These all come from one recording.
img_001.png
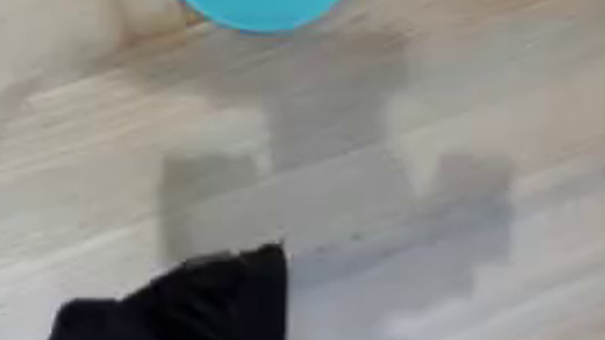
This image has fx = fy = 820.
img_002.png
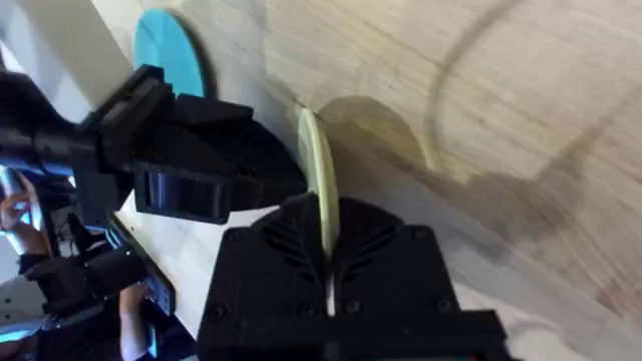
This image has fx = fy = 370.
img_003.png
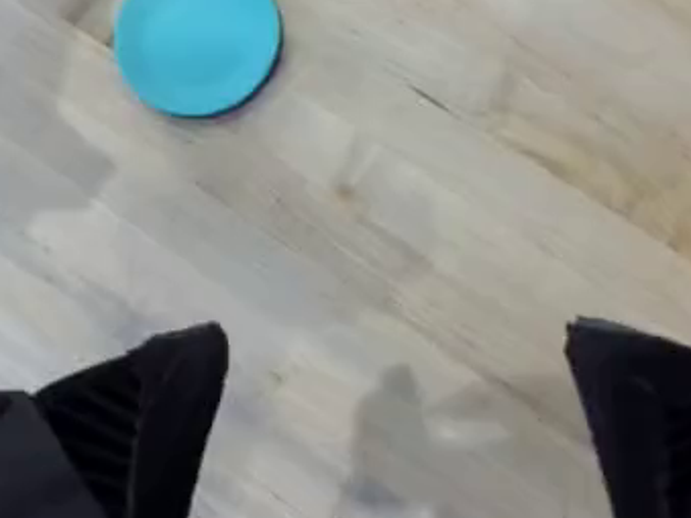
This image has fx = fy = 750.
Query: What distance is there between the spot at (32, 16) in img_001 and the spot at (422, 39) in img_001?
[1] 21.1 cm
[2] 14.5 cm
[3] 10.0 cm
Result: [1]
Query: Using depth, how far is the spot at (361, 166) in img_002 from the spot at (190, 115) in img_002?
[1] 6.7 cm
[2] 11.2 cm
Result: [2]
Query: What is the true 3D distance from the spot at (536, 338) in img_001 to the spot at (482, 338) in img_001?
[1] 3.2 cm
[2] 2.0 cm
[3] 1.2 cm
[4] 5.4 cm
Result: [1]
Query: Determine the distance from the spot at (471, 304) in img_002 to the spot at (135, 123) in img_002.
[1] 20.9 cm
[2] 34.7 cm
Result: [1]
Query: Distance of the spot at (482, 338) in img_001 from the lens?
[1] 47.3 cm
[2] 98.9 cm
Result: [1]
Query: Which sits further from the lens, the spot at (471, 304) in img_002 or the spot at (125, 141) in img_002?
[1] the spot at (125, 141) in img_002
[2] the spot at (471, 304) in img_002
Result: [2]
